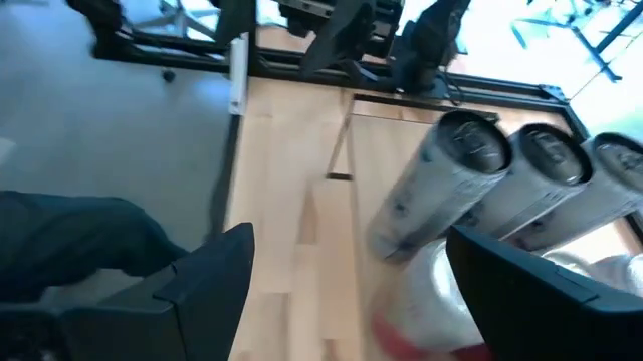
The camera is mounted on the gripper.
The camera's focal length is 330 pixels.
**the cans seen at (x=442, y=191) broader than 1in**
yes

